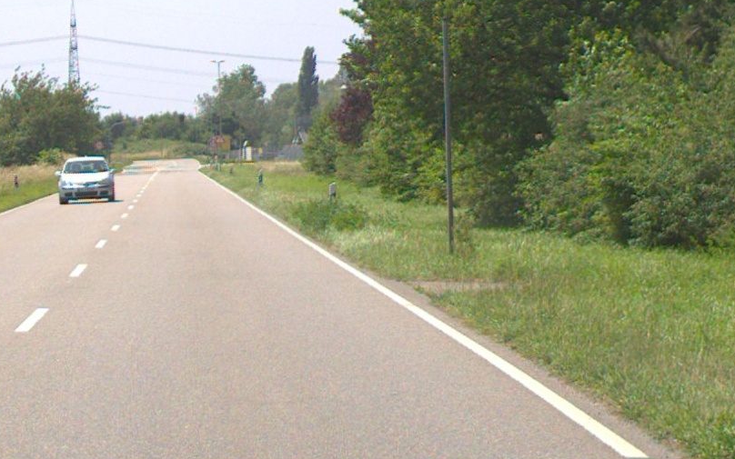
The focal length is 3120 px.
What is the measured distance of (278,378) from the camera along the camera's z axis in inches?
803

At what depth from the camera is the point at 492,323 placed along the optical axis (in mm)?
26612

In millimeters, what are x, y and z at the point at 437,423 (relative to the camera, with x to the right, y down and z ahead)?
(382, 1060, 17254)

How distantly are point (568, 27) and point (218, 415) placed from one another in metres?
43.8

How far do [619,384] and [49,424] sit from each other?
404 centimetres

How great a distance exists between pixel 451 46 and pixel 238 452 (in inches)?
1840

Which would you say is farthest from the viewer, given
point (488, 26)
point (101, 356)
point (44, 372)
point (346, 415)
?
point (488, 26)

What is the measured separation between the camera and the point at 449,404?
18326 mm

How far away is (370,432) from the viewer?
16683 mm

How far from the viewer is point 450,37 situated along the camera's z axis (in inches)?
2486

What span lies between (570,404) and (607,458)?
9.83ft

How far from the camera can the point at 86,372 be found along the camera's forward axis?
2091cm

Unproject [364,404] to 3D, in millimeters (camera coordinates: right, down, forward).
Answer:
(-20, 1028, 18460)

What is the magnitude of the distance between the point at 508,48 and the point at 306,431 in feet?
148

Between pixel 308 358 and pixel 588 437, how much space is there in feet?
20.0

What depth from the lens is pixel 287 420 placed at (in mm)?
17364

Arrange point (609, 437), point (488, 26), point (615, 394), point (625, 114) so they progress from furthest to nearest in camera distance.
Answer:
point (488, 26)
point (625, 114)
point (615, 394)
point (609, 437)

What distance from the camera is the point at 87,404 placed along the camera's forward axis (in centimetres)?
1831

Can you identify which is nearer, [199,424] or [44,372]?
[199,424]

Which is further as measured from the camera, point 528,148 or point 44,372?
point 528,148

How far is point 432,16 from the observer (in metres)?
61.8

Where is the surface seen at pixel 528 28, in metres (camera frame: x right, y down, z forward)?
(3.16, -3.91, 61.23)
